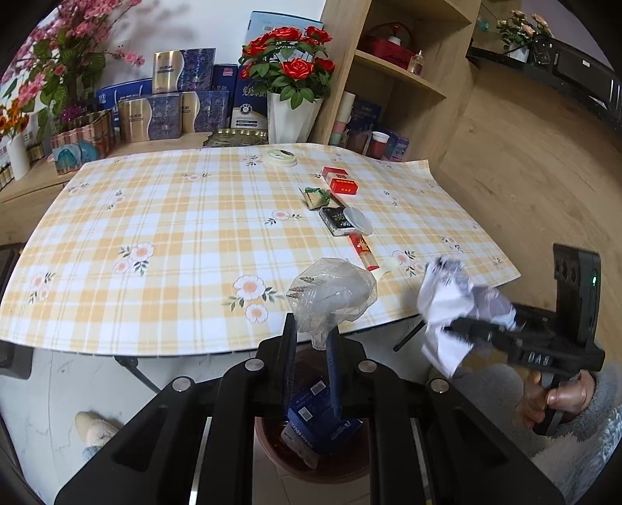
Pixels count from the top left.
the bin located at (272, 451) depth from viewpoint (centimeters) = 26.9
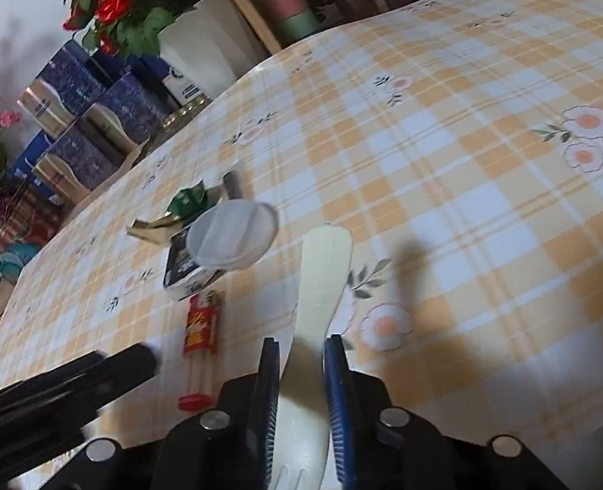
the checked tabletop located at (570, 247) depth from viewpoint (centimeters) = 14.3
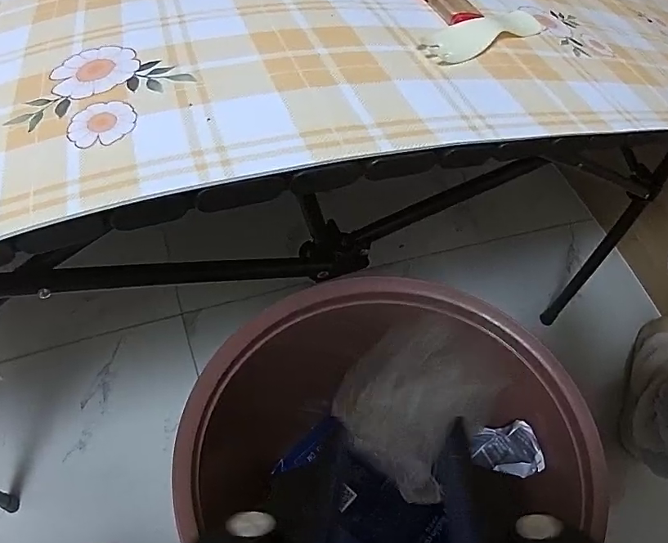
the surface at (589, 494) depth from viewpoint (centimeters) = 26.2
